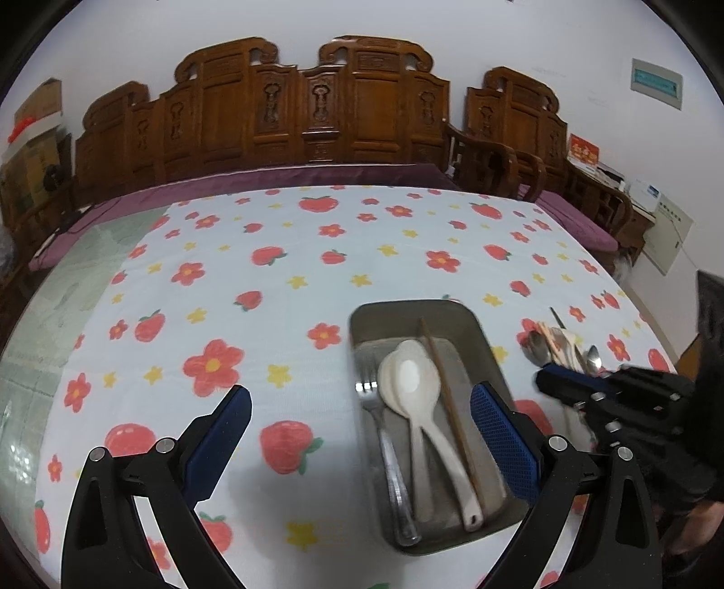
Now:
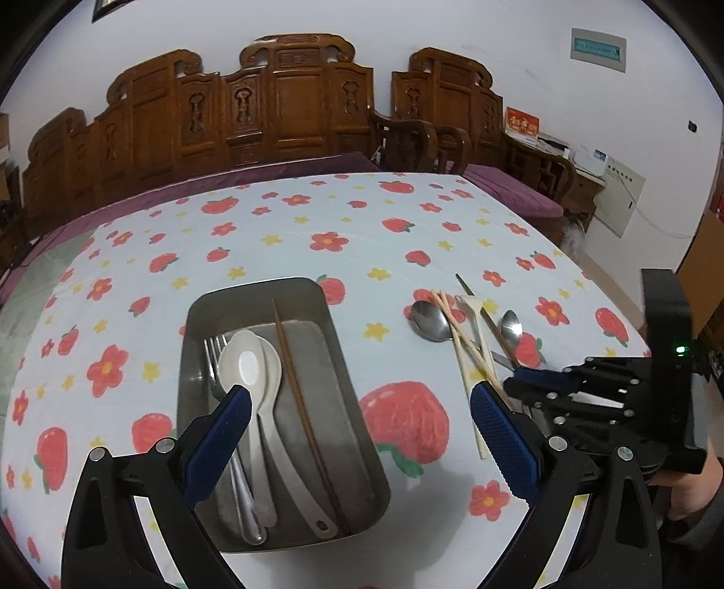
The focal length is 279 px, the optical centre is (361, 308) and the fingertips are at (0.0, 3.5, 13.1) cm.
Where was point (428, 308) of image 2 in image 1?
[537, 338]
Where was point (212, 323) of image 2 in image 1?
[361, 333]
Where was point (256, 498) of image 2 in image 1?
[416, 499]
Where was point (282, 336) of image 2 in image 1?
[434, 353]
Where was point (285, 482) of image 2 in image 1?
[454, 483]
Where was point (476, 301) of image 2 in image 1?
[569, 335]
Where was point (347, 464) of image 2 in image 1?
[486, 468]
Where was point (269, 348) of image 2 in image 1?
[429, 364]
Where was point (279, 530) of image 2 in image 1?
[434, 527]
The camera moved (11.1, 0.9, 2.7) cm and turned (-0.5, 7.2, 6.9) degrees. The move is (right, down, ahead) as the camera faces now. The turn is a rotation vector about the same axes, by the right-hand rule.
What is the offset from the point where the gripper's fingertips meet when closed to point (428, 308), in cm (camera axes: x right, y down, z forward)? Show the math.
Same point in image 1: (537, 338)
Lens distortion: too large to triangulate
Estimated depth ≈ 28.0 cm
Right of the camera ≈ 6.9 cm
Down from the camera ≈ 0.0 cm
Offset = (right, down, depth) - fingertips = (6.9, 0.0, 28.0) - (0.0, 3.5, 13.1) = (6.9, -3.5, 14.9) cm
Would closing now pinch that exact spot? no
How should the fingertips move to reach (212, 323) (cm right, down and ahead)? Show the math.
Same point in image 1: (361, 333)
Lens distortion: too large to triangulate
Estimated depth ≈ 23.7 cm
Right of the camera ≈ -14.1 cm
Down from the camera ≈ 1.4 cm
Offset = (right, down, depth) - fingertips = (-14.1, 1.4, 23.7) - (0.0, 3.5, 13.1) = (-14.1, -2.1, 10.6) cm
Would closing now pinch that exact spot? no
